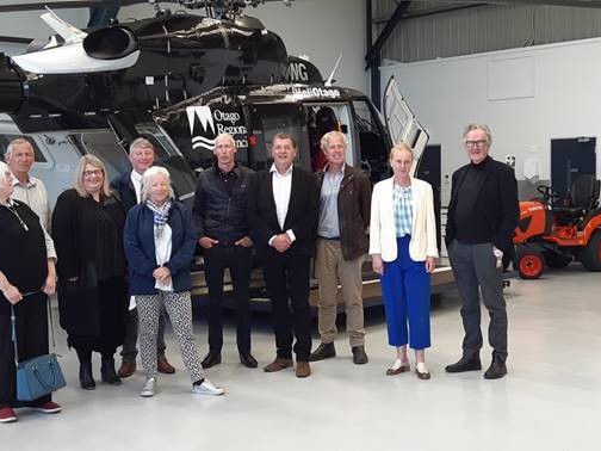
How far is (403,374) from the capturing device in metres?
5.31

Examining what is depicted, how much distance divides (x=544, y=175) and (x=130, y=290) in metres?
8.97

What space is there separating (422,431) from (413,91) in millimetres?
10826

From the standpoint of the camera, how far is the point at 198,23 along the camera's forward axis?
6997 millimetres

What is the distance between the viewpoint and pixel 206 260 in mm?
5375

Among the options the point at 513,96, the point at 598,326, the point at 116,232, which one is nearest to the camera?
the point at 116,232

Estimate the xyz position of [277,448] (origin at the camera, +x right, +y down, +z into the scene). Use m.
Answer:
(-0.11, 1.07, 3.91)

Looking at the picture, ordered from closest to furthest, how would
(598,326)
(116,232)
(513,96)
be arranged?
(116,232) → (598,326) → (513,96)

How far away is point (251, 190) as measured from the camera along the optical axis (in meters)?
5.32

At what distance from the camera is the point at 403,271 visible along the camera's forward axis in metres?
5.17

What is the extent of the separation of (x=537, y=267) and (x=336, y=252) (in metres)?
5.40

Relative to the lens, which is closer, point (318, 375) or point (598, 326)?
point (318, 375)

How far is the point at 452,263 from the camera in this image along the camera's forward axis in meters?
5.27

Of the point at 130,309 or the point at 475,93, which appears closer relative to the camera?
the point at 130,309

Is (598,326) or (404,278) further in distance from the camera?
(598,326)

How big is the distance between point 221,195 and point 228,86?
211 centimetres

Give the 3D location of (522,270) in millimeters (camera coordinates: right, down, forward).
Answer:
(2790, 561, 10135)

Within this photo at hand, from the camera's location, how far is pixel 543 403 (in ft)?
14.9

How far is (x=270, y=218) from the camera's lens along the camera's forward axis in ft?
17.2

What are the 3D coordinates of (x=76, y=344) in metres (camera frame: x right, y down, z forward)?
(-1.38, 0.73, 5.06)

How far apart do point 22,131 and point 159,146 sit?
4.31 ft

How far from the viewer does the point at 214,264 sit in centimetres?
535

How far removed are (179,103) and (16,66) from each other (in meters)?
1.32
